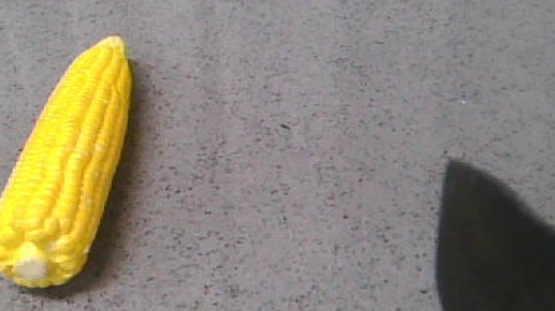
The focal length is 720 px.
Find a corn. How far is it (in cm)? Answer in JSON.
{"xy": [49, 211], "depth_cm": 32.0}
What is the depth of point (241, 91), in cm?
45.4
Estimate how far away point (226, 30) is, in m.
0.513
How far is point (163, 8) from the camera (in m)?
0.545
